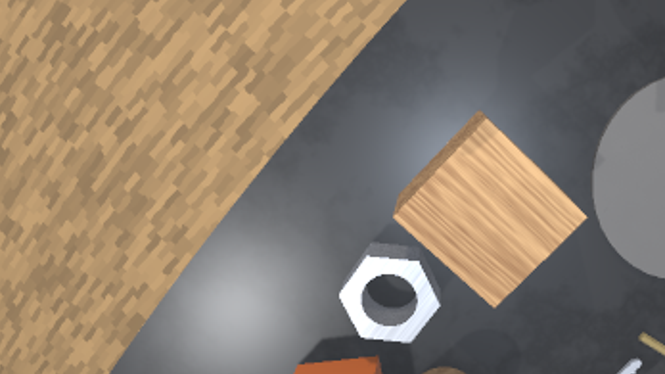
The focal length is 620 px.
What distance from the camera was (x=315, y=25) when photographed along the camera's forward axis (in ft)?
2.817

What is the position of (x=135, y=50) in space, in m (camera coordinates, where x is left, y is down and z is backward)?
(0.306, -0.210, -0.909)

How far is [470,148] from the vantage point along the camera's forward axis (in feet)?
0.736

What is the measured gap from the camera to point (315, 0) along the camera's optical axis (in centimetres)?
85.1

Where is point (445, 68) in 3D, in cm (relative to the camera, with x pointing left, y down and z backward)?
(-4.8, -5.1, -25.9)

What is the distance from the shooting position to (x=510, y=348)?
11.03 inches

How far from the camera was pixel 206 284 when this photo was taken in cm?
29.9

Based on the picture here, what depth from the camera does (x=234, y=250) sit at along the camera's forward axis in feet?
0.959

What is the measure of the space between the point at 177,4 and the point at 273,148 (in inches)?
10.33

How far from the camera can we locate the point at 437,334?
11.20 inches

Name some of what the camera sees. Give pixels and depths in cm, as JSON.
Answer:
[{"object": "block", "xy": [487, 210], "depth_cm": 22.8}, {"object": "nut", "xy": [386, 317], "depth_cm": 27.5}]

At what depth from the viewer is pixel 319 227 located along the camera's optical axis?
0.283 meters
